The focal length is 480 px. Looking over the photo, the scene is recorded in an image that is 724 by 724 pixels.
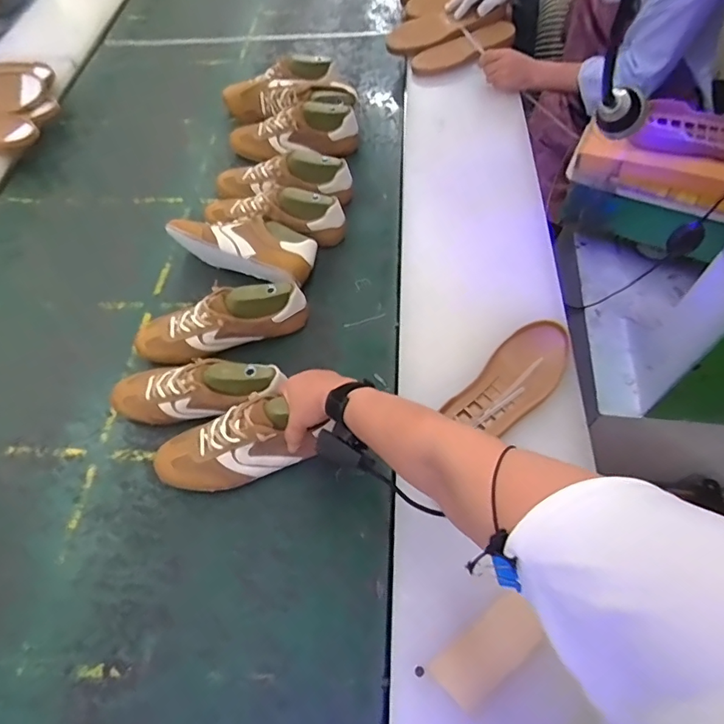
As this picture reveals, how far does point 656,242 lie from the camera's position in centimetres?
83.1

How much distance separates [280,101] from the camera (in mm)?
1038

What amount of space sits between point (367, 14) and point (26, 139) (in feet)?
3.306

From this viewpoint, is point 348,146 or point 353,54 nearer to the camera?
point 348,146

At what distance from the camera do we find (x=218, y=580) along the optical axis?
613 mm

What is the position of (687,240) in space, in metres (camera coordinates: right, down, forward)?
(0.398, -0.149, 0.588)

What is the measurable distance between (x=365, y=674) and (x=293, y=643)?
9.1cm

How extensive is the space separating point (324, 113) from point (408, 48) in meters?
0.315

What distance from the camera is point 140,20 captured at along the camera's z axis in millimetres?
1465

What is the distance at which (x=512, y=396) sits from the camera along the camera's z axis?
637 millimetres

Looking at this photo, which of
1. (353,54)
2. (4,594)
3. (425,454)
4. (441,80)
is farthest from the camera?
(353,54)

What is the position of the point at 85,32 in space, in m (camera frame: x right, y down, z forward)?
(-0.814, -0.969, 1.414)

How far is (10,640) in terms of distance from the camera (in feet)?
1.930

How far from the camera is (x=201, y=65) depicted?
128.9 centimetres

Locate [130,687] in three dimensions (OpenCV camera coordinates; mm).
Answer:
(-265, 373, 550)

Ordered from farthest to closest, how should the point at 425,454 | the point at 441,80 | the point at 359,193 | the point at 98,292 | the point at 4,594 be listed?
the point at 441,80 > the point at 359,193 > the point at 98,292 > the point at 4,594 > the point at 425,454

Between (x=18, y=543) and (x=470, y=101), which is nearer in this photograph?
(x=18, y=543)

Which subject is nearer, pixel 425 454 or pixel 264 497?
pixel 425 454

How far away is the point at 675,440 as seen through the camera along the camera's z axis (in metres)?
0.789

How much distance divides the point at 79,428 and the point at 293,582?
40.4 cm

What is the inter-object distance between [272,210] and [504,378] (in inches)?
19.60

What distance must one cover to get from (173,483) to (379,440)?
1.114 feet

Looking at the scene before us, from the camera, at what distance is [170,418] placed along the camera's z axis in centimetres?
71.0
